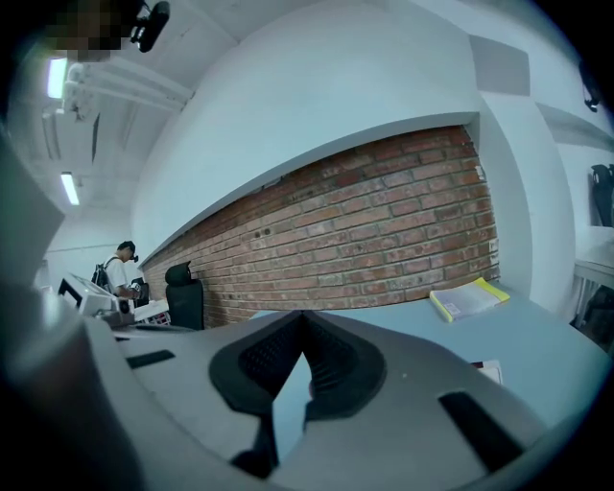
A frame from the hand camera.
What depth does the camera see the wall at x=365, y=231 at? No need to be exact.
Approx. 57 cm
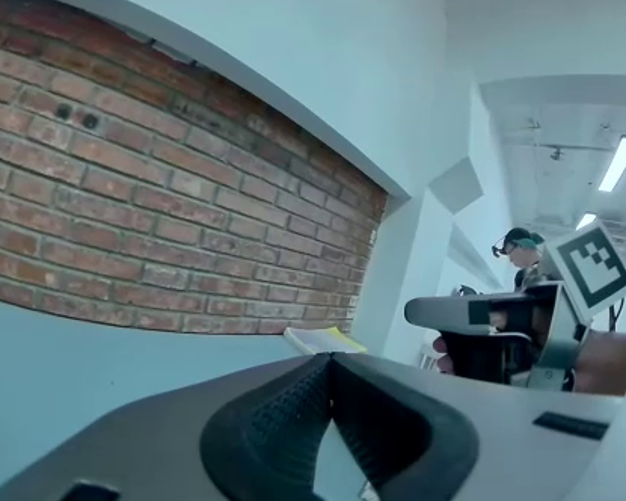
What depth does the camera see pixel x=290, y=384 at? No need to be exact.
Approx. 8 cm
